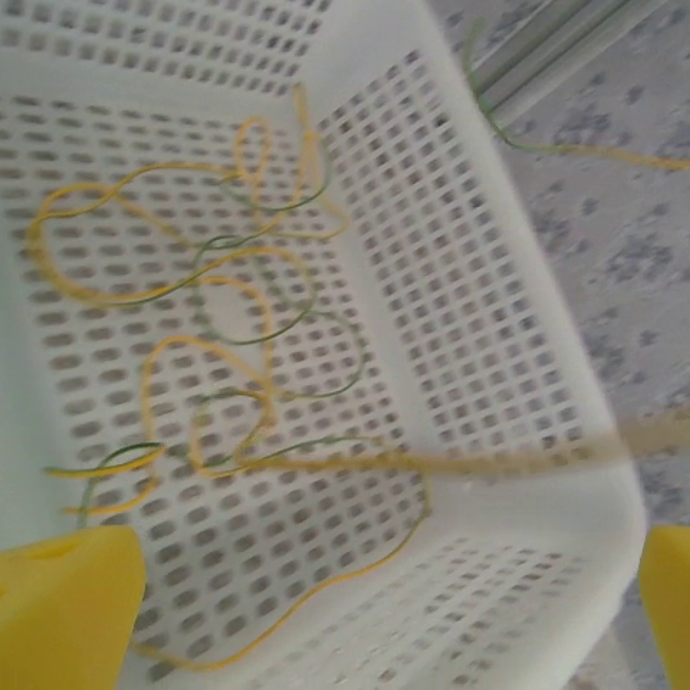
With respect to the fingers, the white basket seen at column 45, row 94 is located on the left.
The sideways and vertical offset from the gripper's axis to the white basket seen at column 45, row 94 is 160 mm left and 66 mm up.
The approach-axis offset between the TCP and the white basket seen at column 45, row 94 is 213 mm.
